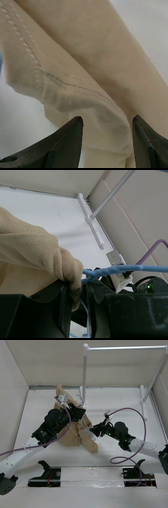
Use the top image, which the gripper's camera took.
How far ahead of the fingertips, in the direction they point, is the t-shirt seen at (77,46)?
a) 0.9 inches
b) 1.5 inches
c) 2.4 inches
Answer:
b) 1.5 inches
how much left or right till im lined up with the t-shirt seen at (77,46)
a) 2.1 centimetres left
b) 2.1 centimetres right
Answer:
a) 2.1 centimetres left
